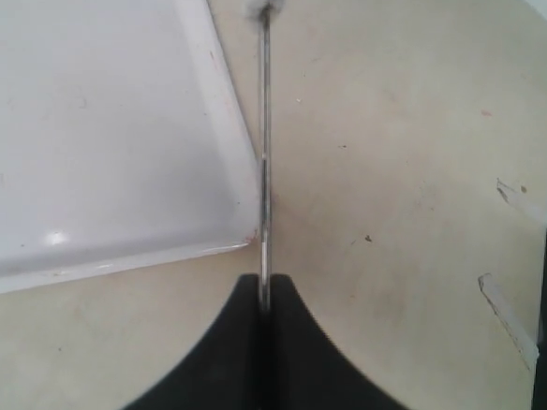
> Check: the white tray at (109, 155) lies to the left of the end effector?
yes
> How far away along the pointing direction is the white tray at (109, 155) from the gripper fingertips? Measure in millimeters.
146
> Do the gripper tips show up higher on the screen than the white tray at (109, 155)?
no
